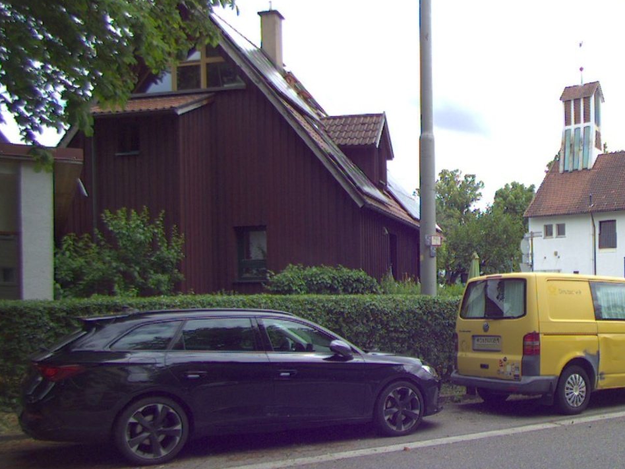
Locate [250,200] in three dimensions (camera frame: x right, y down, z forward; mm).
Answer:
(-1501, -807, 17235)

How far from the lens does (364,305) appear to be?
10215mm

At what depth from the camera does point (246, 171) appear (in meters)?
17.4

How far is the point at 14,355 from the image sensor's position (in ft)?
28.4

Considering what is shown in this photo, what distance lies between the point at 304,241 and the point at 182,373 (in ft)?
33.8

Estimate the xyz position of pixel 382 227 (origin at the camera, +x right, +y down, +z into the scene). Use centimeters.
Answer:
(195, -18, 1813)

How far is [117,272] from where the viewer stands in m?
16.1

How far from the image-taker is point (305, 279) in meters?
15.1

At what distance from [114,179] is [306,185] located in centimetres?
456

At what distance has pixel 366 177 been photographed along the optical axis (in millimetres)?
19236

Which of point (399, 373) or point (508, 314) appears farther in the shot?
point (508, 314)

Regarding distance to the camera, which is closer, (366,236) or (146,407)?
(146,407)

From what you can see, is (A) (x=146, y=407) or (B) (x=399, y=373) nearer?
(A) (x=146, y=407)

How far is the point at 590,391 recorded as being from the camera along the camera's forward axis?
9.92 meters

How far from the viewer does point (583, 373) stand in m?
8.40

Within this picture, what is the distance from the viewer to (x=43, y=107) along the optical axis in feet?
30.8

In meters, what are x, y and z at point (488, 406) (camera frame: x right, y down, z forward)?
(2.47, 2.32, 8.78)

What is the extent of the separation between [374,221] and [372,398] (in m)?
10.5

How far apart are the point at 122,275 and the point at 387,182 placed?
971 cm

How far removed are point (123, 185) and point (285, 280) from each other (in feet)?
15.8

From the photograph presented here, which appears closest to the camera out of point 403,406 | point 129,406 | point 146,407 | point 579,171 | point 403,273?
point 129,406

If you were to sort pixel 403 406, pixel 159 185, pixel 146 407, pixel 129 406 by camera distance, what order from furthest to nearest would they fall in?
1. pixel 159 185
2. pixel 403 406
3. pixel 146 407
4. pixel 129 406

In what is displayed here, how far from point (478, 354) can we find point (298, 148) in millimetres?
8995
